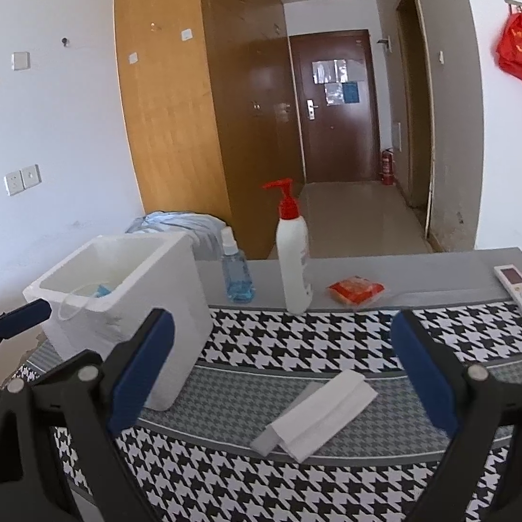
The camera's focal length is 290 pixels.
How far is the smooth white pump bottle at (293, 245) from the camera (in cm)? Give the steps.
Actual size ≈ 4.3 cm
Edges: (277, 249), (308, 243)
Apparent size = √((308 - 277)² + (249 - 243)²) = 32 px
Distance = focal length × actual size / apparent size = 290 × 4.3 / 32 = 39.0 cm
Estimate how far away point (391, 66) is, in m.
2.784
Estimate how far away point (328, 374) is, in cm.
32.1
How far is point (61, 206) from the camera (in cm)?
106.4
